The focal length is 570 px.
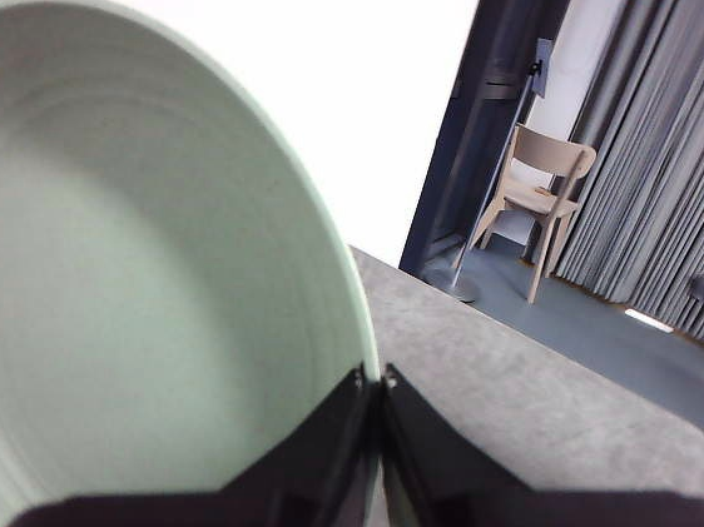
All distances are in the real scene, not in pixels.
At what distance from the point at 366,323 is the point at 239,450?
6.2cm

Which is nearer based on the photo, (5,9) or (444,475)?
(444,475)

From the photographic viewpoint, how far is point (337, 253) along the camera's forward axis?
142 millimetres

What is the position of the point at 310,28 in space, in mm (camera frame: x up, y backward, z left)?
(371, -906, 66)

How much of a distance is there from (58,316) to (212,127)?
7.7 cm

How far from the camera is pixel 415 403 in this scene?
108 mm

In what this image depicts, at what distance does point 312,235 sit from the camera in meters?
0.145

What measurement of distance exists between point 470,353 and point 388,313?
130 mm

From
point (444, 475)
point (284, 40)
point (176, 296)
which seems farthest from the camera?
point (284, 40)

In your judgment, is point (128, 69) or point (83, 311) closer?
point (128, 69)

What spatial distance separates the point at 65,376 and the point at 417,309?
70.6 cm

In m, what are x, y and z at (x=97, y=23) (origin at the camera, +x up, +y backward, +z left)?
(0.059, -0.143, 0.062)

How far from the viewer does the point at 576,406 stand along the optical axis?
0.728 meters

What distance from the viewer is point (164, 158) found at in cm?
15.8

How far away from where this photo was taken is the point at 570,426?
0.687 metres

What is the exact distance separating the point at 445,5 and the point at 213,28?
693 millimetres

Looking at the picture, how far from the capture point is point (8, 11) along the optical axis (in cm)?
14.3

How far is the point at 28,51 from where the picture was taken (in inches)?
5.85

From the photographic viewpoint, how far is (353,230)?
4.383 feet

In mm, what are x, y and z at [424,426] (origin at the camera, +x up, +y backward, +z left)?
(-28, -98, -13)

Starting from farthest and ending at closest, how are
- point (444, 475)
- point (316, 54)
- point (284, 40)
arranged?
point (316, 54) → point (284, 40) → point (444, 475)

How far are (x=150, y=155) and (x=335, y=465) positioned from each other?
10.7 centimetres
